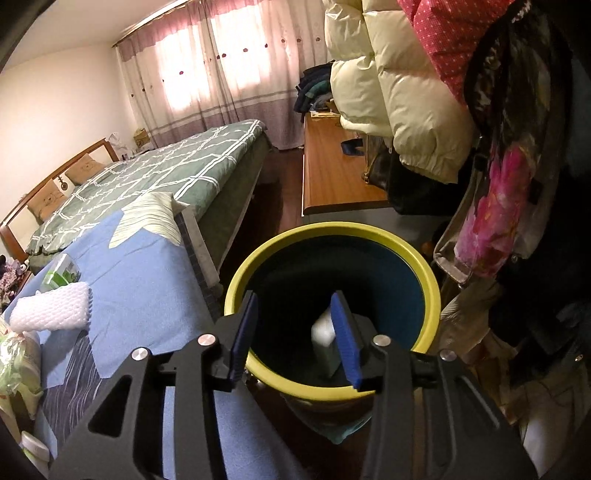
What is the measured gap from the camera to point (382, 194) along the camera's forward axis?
0.578 meters

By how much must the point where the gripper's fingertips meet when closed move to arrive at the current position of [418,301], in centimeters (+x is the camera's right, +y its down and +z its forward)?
(13.9, 3.1, 9.1)

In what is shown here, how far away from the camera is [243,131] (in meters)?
1.538

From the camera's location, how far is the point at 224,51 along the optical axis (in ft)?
6.353

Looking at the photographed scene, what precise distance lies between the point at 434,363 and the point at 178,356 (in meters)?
0.092

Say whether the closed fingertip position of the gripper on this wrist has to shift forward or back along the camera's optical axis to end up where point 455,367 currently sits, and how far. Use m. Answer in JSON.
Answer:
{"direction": "back", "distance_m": 0.074}

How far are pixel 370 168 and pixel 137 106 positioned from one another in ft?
11.433

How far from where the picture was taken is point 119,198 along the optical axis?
1.059m

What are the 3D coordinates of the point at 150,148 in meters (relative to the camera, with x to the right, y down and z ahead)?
(-2.084, -1.361, 2.631)

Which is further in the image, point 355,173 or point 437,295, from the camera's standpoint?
point 355,173

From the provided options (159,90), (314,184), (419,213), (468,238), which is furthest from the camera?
(159,90)

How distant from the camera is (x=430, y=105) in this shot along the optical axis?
169mm

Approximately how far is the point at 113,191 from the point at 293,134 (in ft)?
6.872

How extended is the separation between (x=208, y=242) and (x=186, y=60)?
9.077 ft

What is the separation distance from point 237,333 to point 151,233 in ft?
0.874

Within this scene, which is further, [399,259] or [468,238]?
[399,259]

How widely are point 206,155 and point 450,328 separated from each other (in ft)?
4.371

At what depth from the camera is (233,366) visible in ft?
0.223

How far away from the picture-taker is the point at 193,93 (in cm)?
228.2

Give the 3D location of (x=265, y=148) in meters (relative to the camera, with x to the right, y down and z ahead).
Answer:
(-0.245, -0.840, 1.918)

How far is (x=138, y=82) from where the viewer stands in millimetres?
2053

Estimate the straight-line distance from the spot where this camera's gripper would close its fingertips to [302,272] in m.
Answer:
0.201

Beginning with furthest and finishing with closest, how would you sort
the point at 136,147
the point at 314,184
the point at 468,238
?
the point at 136,147, the point at 314,184, the point at 468,238

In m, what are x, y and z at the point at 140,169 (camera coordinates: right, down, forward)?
(-1.276, -0.600, 1.515)

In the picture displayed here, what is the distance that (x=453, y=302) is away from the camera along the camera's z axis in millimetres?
304

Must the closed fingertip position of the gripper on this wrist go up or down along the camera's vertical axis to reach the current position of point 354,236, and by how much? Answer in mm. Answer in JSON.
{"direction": "up", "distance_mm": 43}

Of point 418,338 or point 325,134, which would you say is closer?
point 418,338
